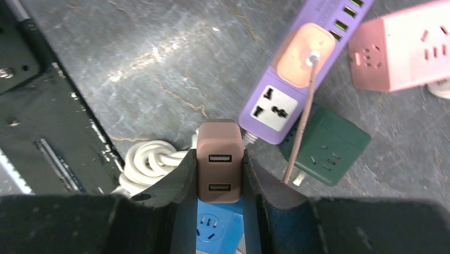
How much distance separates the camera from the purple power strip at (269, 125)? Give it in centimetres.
About 22 centimeters.
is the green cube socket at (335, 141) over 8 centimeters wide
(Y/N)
N.
